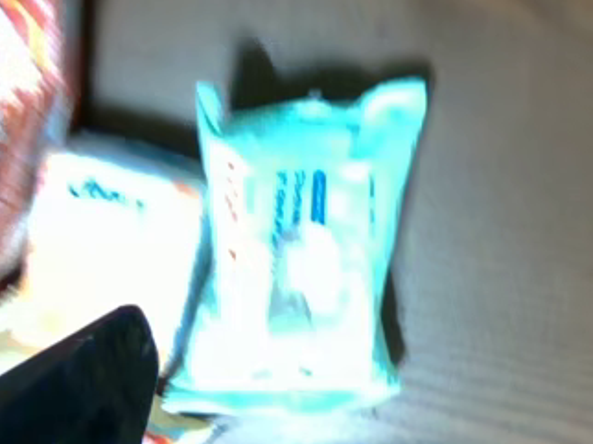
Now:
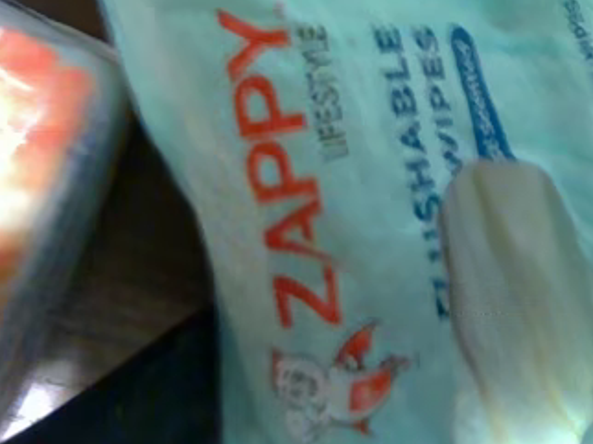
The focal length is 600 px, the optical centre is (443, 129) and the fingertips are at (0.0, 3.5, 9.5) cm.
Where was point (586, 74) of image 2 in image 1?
[368, 202]
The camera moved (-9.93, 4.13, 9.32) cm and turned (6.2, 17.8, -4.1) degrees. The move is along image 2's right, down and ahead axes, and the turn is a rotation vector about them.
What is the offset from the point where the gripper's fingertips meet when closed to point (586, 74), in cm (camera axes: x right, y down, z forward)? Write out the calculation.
Same point in image 1: (368, 202)
Lens distortion: small
Corrected for the turn = (368, 202) rotated by (-6.2, -17.8, 4.1) degrees = (152, 266)
Parallax in x = 152 - 586 = -434 px
Pixels from centre = 152 - 443 = -291 px
Depth = (focal length * move right - pixels from centre * move ahead) / parallax = (600 * (-9.93) - (-291) * 9.32) / (-434) = (-5958 - (-2712.12)) / (-434) = -3245.88 / (-434) = 7.5 cm
Right of the camera = (x - centre x) * depth / focal length = (586 - 443) * 7.5 / 600 = 1.8 cm
Down from the camera = (y - centre y) * depth / focal length = (74 - 129) * 7.5 / 600 = -0.7 cm
Offset = (right, down, depth) - fingertips = (1.8, -0.7, 7.5) - (0.0, 3.5, 9.5) = (1.8, -4.2, -2.0) cm
Would the fingertips close on that exact spot? no
